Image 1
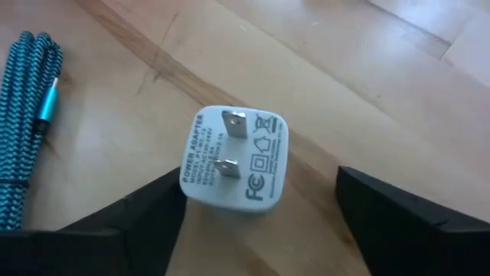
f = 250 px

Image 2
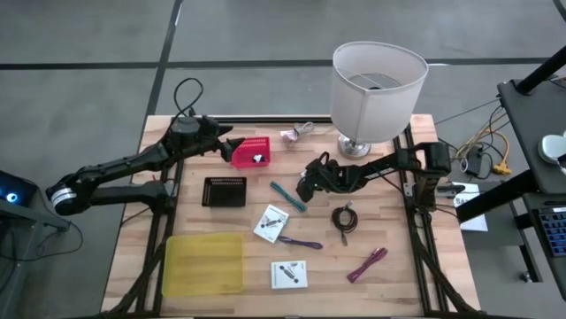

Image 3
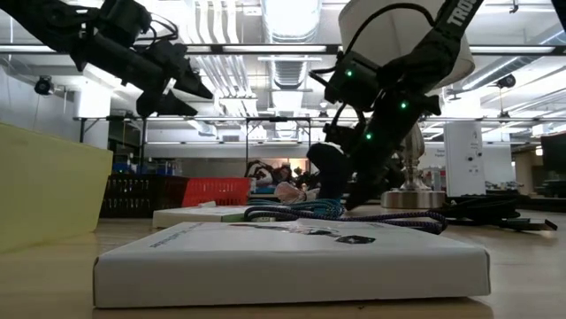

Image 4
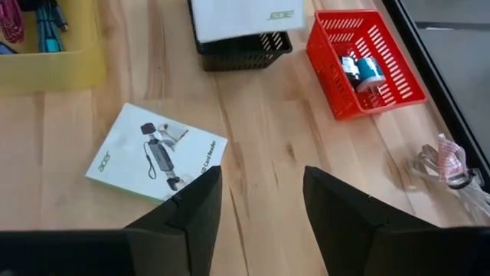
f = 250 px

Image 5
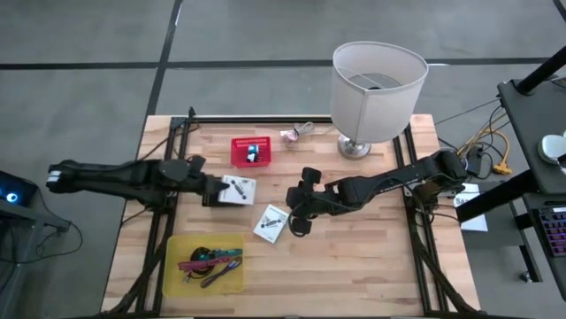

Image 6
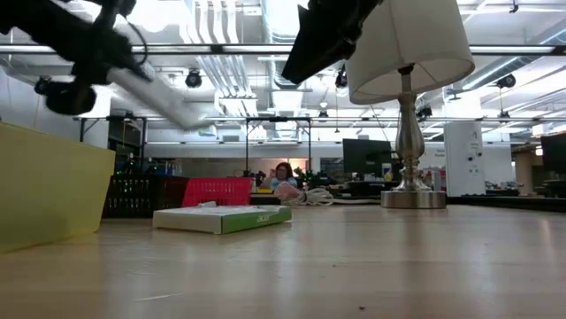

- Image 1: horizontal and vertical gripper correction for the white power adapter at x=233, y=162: 13 mm left, then 23 mm up
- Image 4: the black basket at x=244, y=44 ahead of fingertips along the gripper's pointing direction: 269 mm
